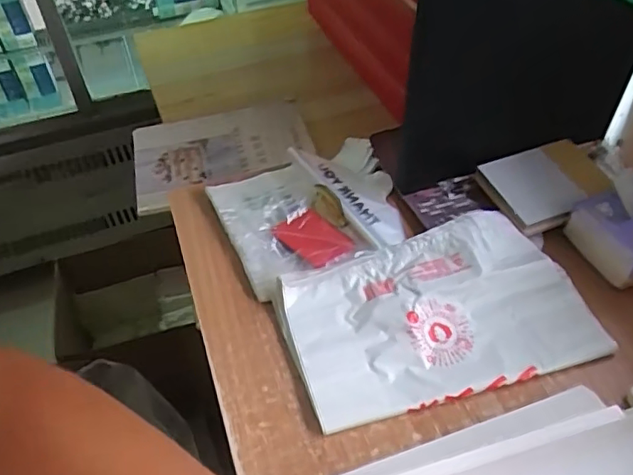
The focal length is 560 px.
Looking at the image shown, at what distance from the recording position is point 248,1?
56.98 inches

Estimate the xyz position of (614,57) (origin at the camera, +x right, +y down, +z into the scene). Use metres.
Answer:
(0.361, -0.218, 0.681)

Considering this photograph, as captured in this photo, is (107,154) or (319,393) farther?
(107,154)

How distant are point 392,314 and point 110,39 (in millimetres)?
1329

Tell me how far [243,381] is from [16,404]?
0.306m

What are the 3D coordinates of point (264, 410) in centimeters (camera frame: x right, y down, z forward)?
(-5.0, 16.5, 53.4)

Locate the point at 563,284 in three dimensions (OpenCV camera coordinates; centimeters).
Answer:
(26.4, 5.0, 60.0)

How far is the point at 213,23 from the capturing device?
114.8 cm

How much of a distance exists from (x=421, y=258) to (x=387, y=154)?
0.200 m

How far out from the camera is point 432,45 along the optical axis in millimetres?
654

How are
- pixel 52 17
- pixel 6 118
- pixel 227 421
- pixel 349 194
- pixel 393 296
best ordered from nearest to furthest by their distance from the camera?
pixel 227 421 < pixel 393 296 < pixel 349 194 < pixel 52 17 < pixel 6 118

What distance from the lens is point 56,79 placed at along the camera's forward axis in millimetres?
1539

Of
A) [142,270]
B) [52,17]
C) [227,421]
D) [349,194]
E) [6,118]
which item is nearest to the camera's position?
[227,421]

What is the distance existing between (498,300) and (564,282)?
3.01 inches

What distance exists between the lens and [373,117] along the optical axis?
0.944 meters

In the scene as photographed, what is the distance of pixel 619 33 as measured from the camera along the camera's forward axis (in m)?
0.660

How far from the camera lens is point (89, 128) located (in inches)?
50.77

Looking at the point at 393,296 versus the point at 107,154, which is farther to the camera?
the point at 107,154

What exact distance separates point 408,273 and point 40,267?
125.6 centimetres

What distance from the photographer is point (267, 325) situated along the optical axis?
0.598 m

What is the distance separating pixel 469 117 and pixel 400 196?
14.7 cm

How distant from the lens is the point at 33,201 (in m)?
1.423

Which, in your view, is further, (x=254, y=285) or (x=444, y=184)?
(x=444, y=184)
